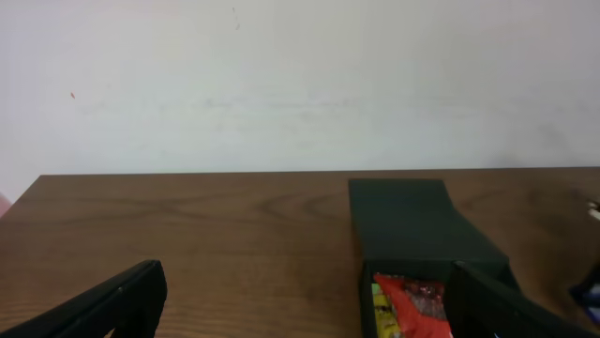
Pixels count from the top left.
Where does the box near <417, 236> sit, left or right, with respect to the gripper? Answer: Looks like right.
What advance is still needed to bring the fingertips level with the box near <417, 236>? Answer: Still 12.7 in.
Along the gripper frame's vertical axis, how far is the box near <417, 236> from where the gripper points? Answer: The gripper should go 9.4 in down.
